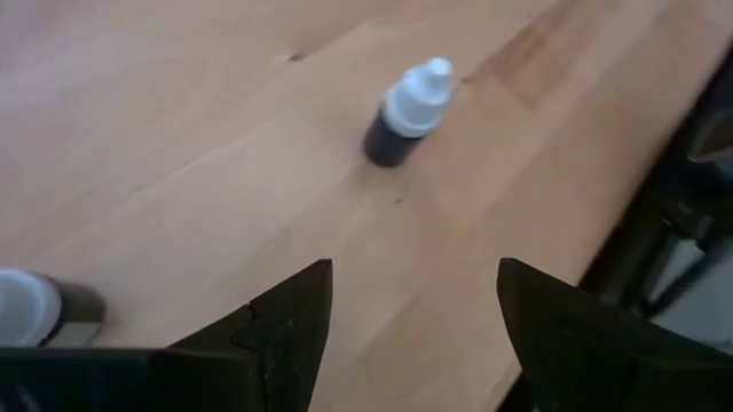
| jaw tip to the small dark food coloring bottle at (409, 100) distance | 51 mm. |
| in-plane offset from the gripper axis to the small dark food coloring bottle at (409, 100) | Right: 1 mm; up: 49 mm. |
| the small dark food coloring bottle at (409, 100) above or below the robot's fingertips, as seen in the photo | Above. |
